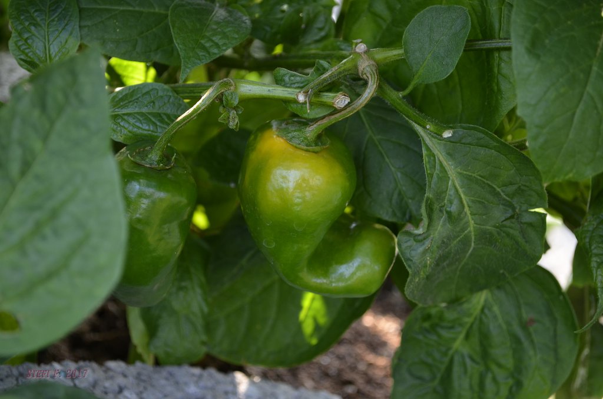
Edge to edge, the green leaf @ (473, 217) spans 0.072 metres.
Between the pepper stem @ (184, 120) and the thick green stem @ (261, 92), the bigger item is the thick green stem.
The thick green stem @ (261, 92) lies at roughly 0.355 metres from the camera.
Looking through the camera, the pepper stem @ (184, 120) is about 0.343 metres away.
